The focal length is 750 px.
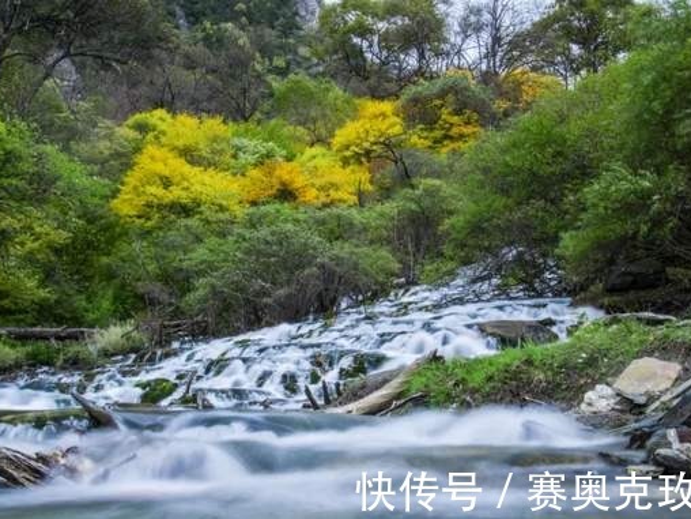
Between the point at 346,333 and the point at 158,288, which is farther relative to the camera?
the point at 158,288

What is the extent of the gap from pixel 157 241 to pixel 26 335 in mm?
3843

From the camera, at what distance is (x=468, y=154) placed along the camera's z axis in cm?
1600

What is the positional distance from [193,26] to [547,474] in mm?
50475

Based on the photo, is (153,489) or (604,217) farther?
(604,217)

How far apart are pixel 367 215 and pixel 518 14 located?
2543cm

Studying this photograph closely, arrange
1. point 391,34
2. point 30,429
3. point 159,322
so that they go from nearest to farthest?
point 30,429 → point 159,322 → point 391,34

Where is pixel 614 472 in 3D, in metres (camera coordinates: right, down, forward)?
(1.93, 1.52, 5.43)

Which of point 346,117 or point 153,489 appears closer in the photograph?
point 153,489

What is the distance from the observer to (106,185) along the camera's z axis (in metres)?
21.9

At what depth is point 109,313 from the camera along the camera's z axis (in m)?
18.9

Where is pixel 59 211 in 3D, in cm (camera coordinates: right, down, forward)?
(-685, -114, 1757)

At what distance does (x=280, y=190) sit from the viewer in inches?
903

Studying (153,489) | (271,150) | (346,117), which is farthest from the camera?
(346,117)

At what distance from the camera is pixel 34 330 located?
17.0 meters

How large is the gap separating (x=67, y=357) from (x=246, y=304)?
3.79 metres

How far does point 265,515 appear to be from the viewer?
195 inches

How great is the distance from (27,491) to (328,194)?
18.9 m

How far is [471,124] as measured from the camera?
3054 cm

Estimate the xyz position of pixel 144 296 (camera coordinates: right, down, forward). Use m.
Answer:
(-5.08, 0.93, 18.69)

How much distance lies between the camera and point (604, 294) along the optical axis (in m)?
13.2

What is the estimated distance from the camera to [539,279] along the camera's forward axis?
51.8 feet

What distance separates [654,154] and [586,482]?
761 centimetres
